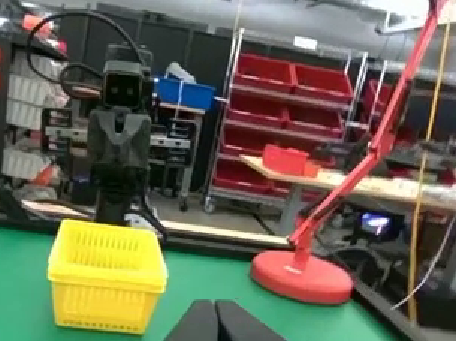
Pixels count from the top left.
(1) open gripper how much for the yellow basket @ [84, 275]?
Solution: 0.11 meters
(2) Could you check which is nearer to the camera, the yellow basket @ [84, 275] or the red basket @ [263, 74]?
Solution: the yellow basket
